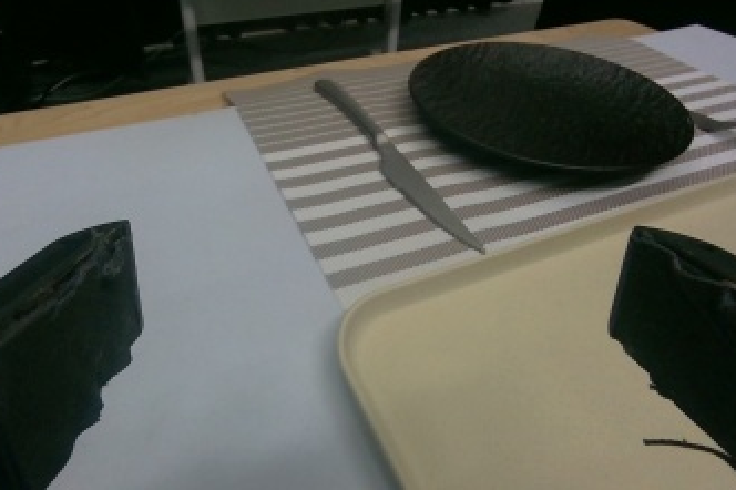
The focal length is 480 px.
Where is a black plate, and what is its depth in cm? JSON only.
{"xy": [539, 105], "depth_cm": 39.2}
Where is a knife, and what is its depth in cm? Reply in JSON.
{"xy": [397, 169], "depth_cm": 32.9}
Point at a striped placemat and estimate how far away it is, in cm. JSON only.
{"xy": [377, 242], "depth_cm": 27.8}
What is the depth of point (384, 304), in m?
0.232
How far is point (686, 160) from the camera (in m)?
0.350
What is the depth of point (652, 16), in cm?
116.1
